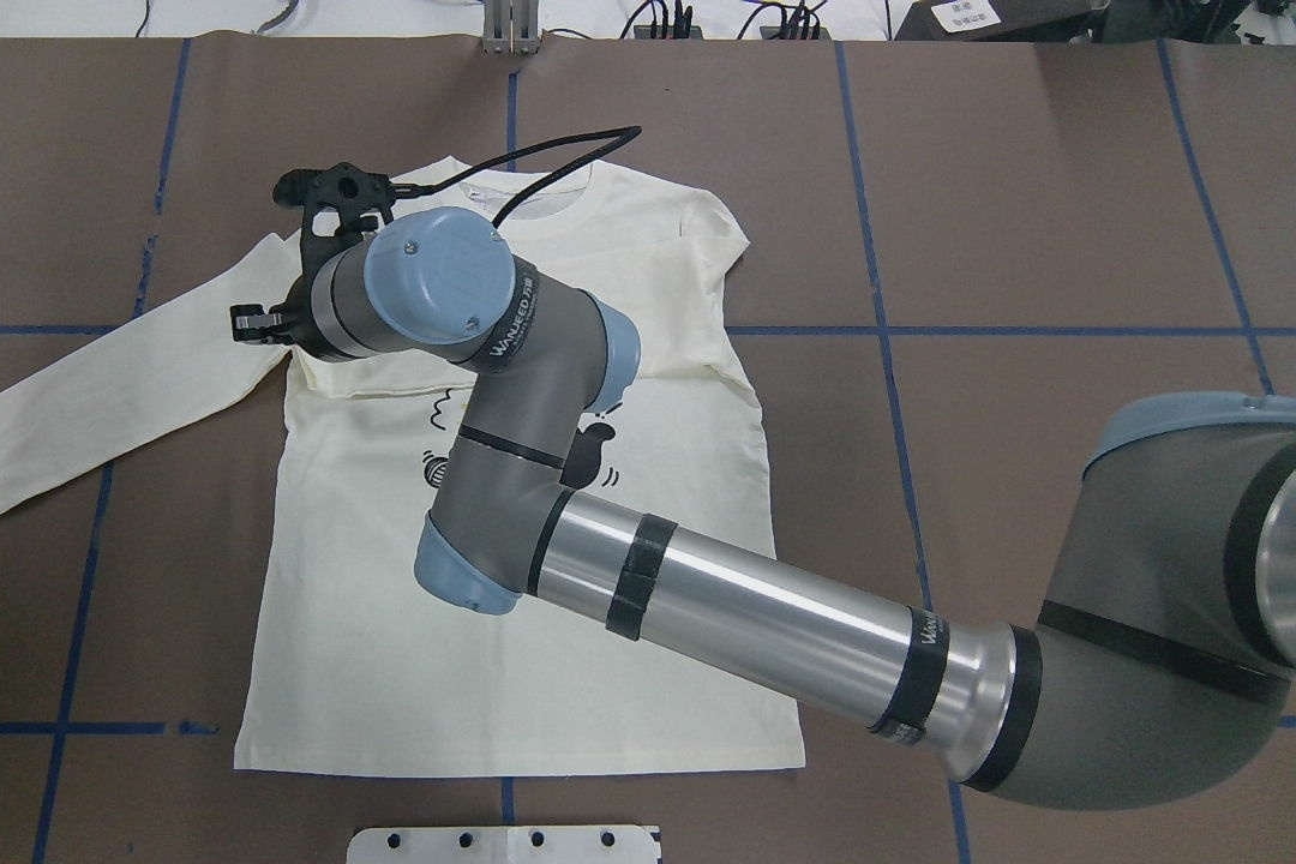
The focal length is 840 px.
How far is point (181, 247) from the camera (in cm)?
93.3
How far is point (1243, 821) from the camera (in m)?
0.74
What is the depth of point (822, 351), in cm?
89.5
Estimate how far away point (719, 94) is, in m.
1.02
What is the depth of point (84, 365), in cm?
87.8
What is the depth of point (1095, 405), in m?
0.88
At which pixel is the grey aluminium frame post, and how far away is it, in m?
(511, 28), 0.989 m
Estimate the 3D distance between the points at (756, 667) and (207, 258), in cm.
73.6
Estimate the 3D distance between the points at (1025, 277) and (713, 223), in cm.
35.1
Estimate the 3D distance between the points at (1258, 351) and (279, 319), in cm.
100.5
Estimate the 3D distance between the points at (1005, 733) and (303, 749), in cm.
55.5
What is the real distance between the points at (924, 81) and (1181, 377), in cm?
44.7
